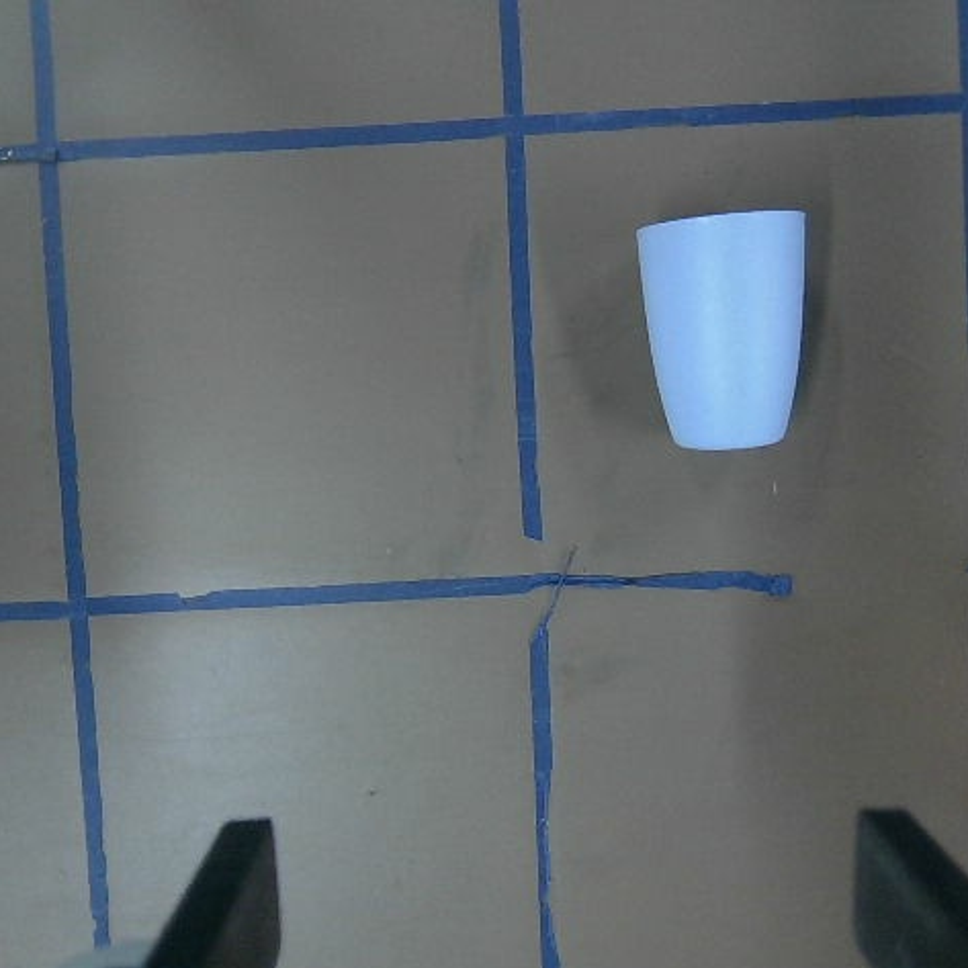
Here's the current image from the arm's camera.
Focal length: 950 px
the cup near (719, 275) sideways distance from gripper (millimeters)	90 right
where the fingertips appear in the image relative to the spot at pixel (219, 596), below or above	below
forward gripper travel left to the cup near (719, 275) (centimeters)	29
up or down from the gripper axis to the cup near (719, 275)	up
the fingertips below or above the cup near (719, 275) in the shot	below
